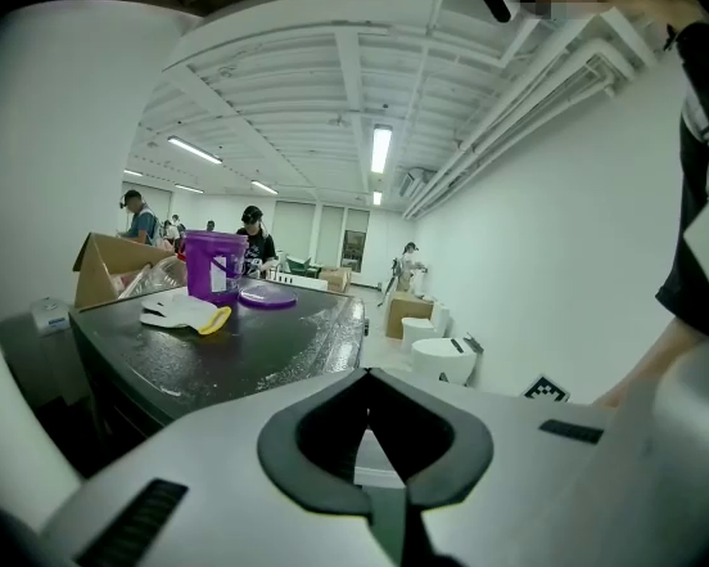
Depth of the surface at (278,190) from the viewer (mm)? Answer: 4534 mm
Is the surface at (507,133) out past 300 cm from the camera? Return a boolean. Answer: false
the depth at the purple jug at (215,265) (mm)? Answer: 399 mm
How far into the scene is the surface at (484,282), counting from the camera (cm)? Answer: 187.3 cm
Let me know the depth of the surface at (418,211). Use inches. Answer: 178.9 in
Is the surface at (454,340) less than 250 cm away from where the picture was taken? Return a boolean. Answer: true
